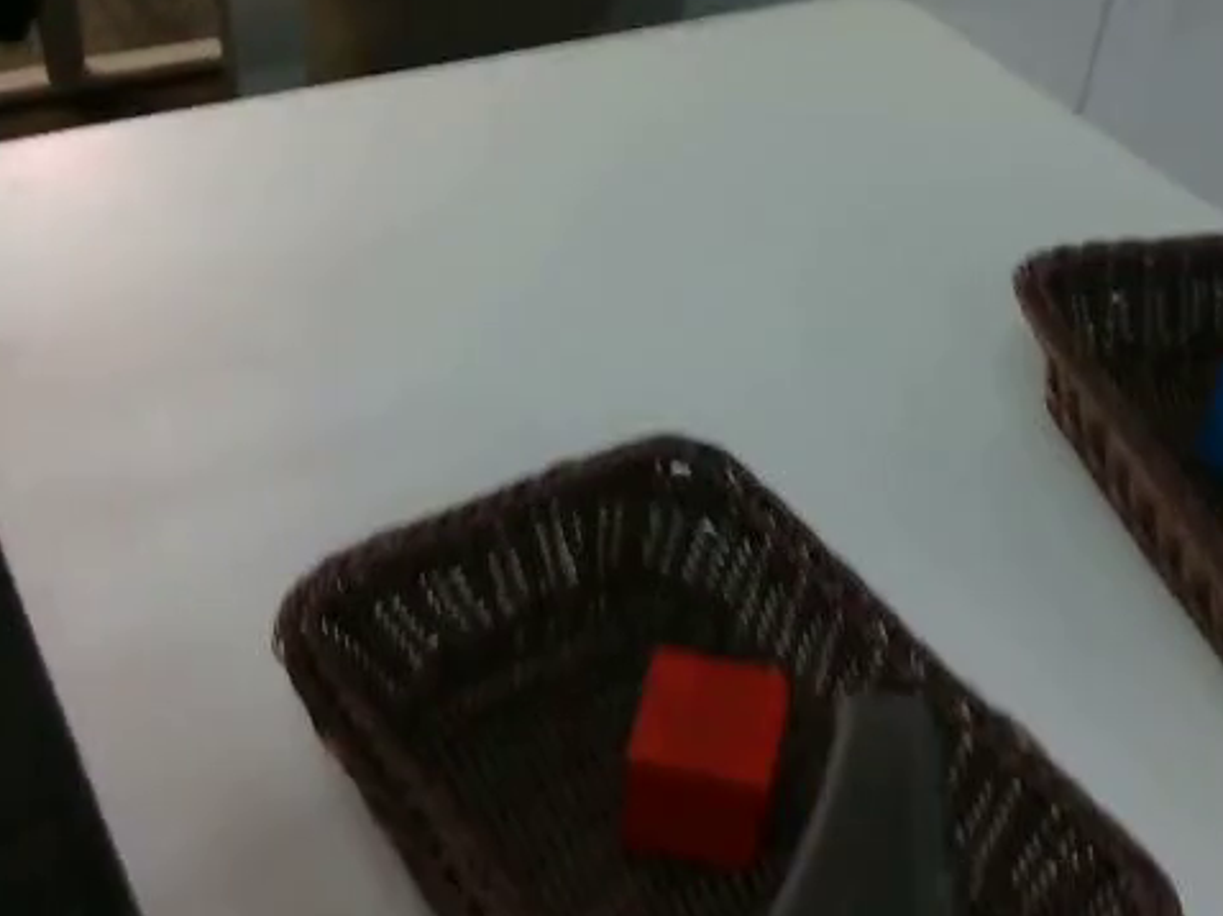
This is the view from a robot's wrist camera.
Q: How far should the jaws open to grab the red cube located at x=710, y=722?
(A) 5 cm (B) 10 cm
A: A
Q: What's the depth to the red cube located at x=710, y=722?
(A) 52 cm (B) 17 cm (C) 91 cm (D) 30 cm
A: A
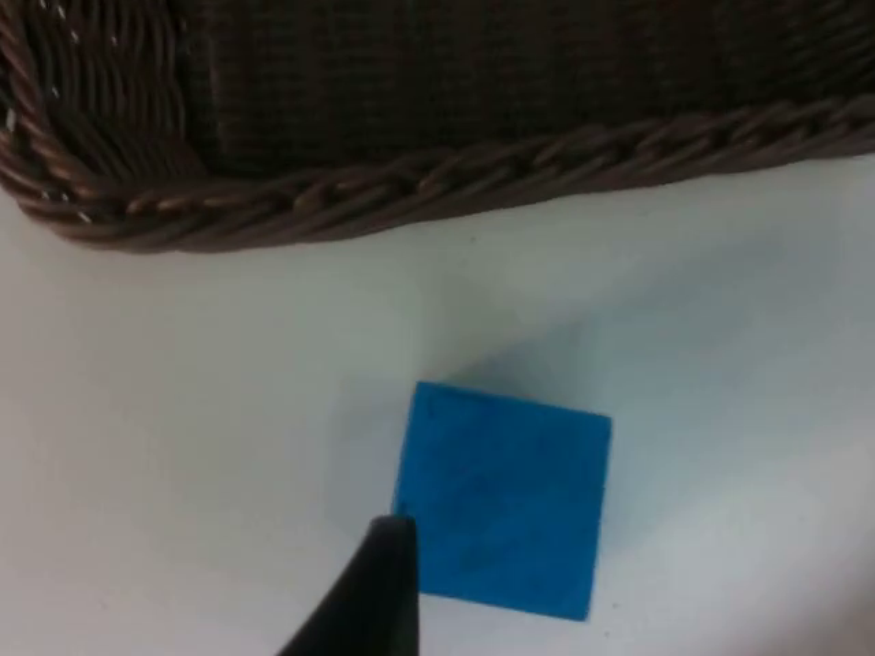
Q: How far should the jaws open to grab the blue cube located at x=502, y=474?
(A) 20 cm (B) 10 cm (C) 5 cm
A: C
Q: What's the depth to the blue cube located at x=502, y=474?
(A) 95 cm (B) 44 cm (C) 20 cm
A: C
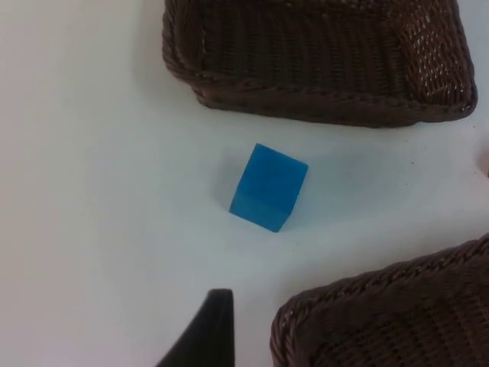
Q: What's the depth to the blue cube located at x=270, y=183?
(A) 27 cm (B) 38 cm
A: B
